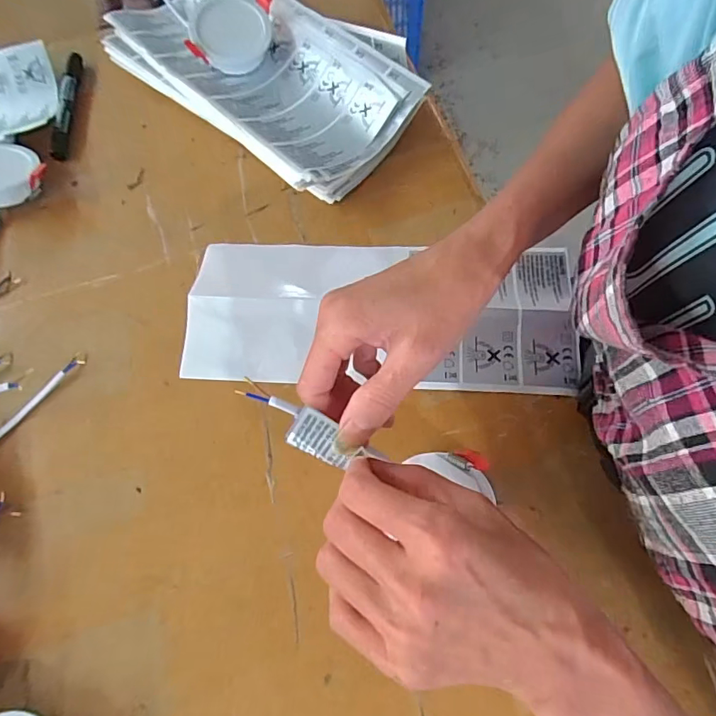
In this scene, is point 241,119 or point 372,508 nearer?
point 372,508

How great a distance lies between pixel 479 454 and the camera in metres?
0.324

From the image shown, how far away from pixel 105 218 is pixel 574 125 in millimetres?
388

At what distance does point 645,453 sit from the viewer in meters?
0.211

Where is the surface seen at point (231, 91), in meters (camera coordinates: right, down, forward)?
(-0.118, -0.248, 0.444)

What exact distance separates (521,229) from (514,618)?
0.585 ft

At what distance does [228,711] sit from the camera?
27.8 cm

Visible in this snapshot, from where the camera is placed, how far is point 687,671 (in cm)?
27.1

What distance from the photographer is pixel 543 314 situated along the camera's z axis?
35.3 cm

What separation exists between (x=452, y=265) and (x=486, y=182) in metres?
1.330

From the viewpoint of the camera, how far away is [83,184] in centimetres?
45.0

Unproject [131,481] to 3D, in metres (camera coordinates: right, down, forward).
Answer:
(-0.160, 0.087, 0.335)

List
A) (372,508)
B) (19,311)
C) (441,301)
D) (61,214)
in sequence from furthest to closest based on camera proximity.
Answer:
(61,214) → (19,311) → (441,301) → (372,508)

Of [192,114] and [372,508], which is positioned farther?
[192,114]

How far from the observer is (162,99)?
47.4 centimetres

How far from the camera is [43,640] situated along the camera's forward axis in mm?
299

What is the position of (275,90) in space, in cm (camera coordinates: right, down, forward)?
(-7.7, -24.9, 44.4)

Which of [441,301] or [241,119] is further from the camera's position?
[241,119]

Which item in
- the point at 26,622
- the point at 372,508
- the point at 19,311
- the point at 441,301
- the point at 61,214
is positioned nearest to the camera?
the point at 372,508

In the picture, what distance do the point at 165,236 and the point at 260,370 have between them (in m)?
0.160

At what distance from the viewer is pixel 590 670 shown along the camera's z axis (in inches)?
7.52

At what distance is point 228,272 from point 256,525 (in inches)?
7.78

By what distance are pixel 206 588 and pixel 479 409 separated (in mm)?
216
